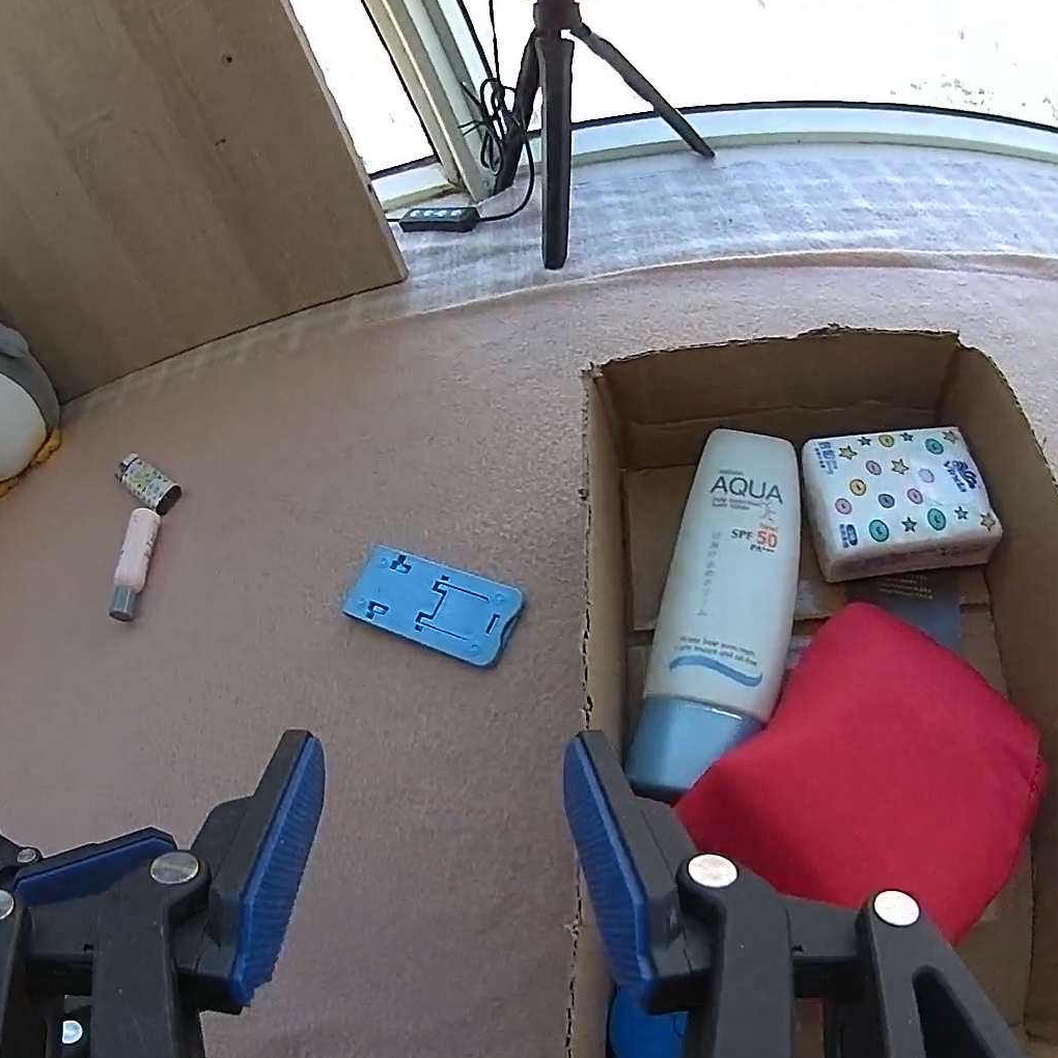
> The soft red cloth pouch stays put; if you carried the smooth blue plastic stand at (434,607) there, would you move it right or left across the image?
Right
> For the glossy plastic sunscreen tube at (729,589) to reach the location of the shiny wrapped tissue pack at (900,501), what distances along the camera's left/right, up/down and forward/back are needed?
Right: 6.8 centimeters / up: 3.1 centimeters / back: 1.3 centimeters
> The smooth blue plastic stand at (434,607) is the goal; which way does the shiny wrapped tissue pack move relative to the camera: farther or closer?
Farther
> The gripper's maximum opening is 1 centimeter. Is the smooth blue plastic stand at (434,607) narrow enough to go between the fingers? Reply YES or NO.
NO
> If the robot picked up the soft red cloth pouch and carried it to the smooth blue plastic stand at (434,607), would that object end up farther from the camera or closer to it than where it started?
Farther
